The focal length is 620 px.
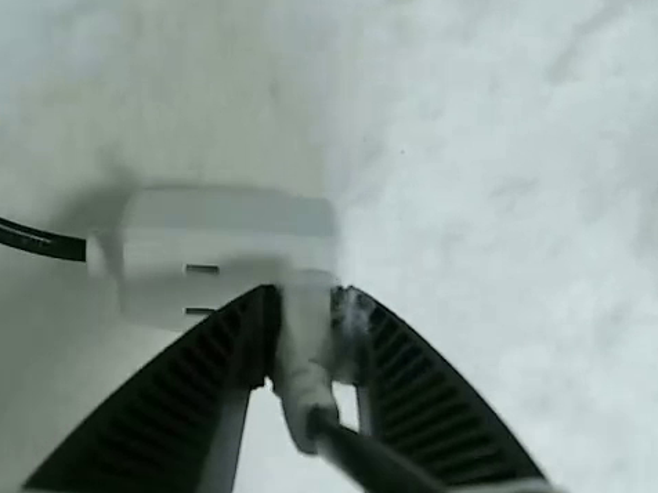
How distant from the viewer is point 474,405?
10.0cm

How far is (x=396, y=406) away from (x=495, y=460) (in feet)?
0.060

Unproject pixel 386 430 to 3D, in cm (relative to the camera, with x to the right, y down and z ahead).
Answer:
(0.9, 2.9, 9.7)

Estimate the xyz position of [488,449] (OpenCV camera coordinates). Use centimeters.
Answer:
(2.3, 3.0, 9.1)

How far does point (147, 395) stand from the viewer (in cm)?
9.9

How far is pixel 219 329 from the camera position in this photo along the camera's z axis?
118 mm

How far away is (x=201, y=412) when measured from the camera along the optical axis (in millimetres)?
98

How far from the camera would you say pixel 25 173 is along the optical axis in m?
0.160

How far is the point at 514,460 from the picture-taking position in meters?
0.089

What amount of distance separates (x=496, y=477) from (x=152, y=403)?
0.052 meters

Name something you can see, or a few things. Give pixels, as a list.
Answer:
- white socket block (223, 250)

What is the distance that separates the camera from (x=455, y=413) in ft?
0.324

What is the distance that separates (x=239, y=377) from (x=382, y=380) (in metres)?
0.025

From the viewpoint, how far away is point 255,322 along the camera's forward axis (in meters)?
0.121
